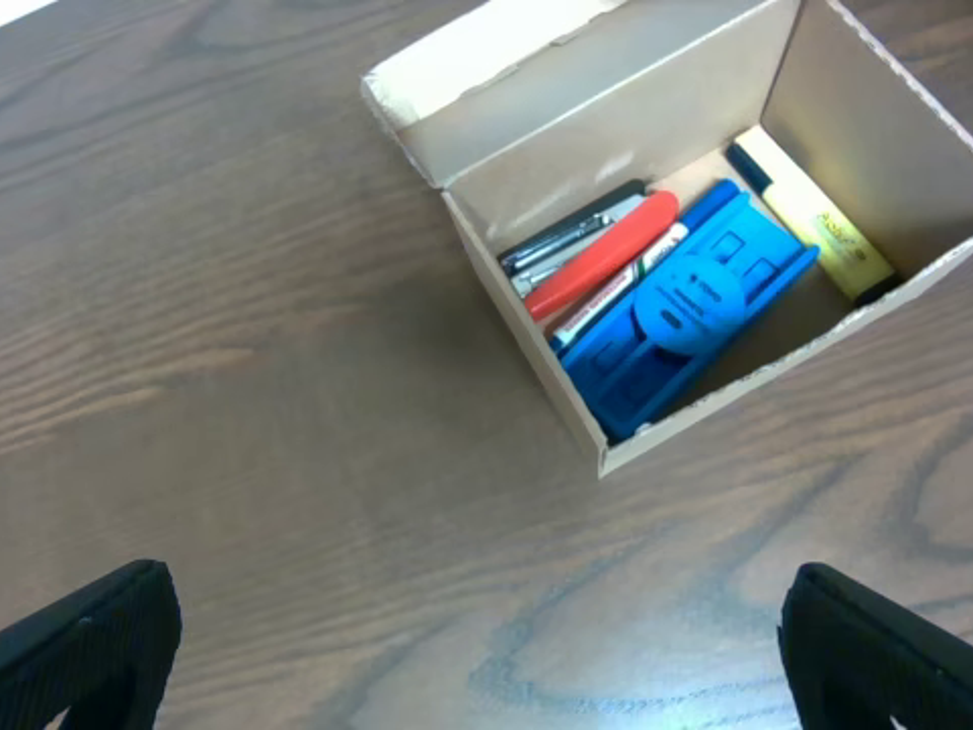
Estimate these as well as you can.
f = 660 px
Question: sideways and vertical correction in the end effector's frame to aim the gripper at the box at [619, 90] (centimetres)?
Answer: Go 6.4 centimetres to the right and 5.4 centimetres up.

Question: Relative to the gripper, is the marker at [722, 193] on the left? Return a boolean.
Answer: False

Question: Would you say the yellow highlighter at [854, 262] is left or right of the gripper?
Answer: That's right.

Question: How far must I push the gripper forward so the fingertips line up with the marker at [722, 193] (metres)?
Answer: Approx. 0.295 metres.

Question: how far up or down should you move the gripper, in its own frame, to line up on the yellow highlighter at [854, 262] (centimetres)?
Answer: Shift 2.9 centimetres down.

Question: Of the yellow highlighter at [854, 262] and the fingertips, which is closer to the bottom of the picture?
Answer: The fingertips are nearer the bottom of the picture than the yellow highlighter at [854, 262].

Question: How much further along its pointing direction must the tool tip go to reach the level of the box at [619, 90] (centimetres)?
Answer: Approximately 24.0 centimetres.

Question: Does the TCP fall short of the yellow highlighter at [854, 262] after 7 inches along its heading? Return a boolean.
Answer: True

